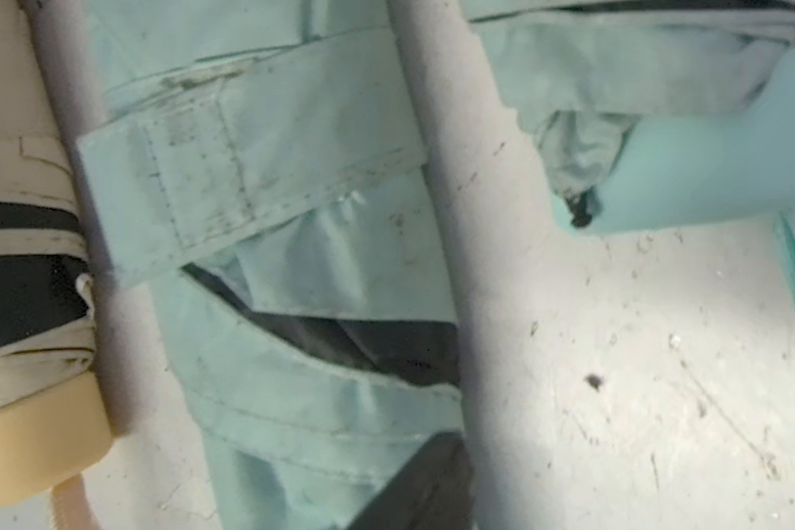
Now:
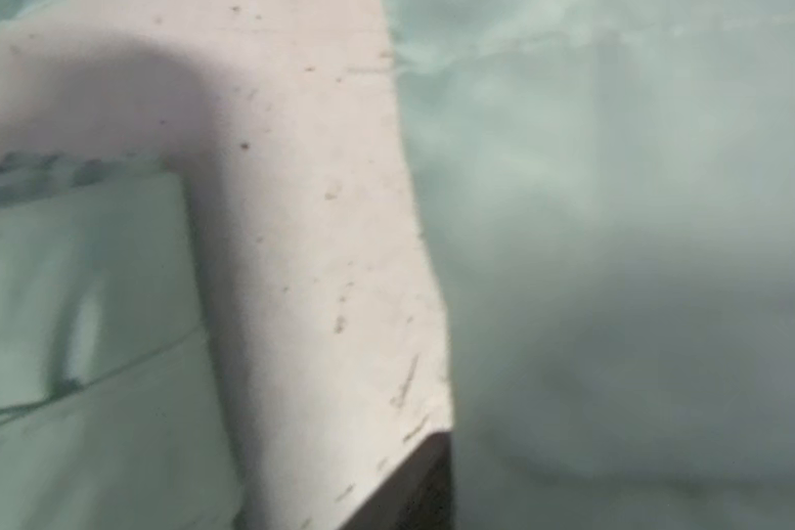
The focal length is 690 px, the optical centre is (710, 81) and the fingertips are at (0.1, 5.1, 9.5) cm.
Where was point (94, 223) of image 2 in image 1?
out of view
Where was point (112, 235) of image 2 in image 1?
out of view
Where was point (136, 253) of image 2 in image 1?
out of view
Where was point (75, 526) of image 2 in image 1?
[325, 128]
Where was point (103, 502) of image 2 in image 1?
[341, 116]
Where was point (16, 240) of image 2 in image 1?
out of view
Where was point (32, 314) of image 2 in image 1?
out of view
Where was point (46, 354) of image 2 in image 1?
[298, 13]
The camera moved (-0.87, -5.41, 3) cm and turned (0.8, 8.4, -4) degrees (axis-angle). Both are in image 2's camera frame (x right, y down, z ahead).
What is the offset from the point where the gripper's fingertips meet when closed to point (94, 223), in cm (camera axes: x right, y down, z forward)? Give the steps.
In image 1: out of view, so can't triangulate
Depth by eye: about 10.3 cm
Right of the camera = (x - centre x) * depth / focal length = (94 - 710) * 10.3 / 690 = -9.2 cm
Down from the camera = (y - centre y) * depth / focal length = (223 - 81) * 10.3 / 690 = 2.1 cm
Offset = (right, down, depth) - fingertips = (-9.2, 2.1, 10.3) - (0.1, 5.1, 9.5) = (-9.3, -3.0, 0.8) cm
Would closing now pinch that exact spot? no
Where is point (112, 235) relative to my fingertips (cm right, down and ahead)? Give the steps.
In image 1: out of view, so can't triangulate
Depth by eye: about 10.5 cm
Right of the camera = (x - centre x) * depth / focal length = (112 - 710) * 10.5 / 690 = -9.1 cm
Down from the camera = (y - centre y) * depth / focal length = (235 - 81) * 10.5 / 690 = 2.3 cm
Offset = (right, down, depth) - fingertips = (-9.1, 2.3, 10.5) - (0.1, 5.1, 9.5) = (-9.2, -2.8, 1.0) cm
Would closing now pinch that exact spot? no
